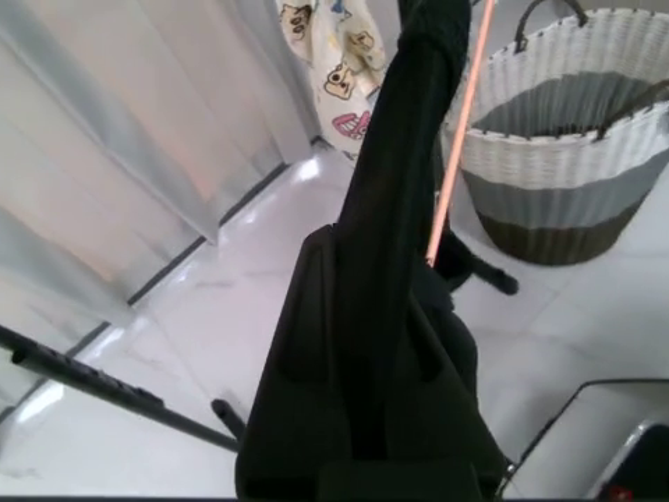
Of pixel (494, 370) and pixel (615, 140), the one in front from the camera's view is pixel (615, 140).
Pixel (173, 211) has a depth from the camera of 1398 millimetres.
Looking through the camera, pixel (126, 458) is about 1175 millimetres away.
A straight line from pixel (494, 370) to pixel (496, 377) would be 17 millimetres long.
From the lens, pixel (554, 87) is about 1100 millimetres away.
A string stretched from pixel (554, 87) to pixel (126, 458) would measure 1448 millimetres.
